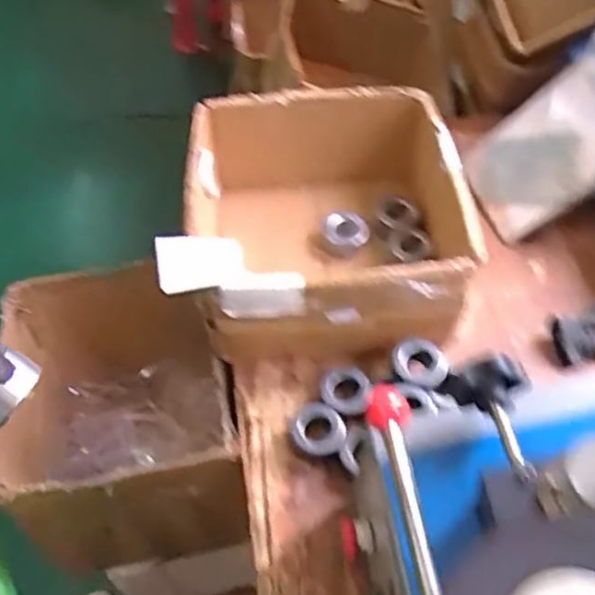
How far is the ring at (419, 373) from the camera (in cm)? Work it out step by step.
Opposite edges: (391, 364), (449, 364)
Real size ≈ 6.9 cm
Apparent size = 449 - 391 = 58 px
Focal length ≈ 680 px
Distance from the camera = focal length · real size / apparent size = 680 · 6.9 / 58 = 80.9 cm
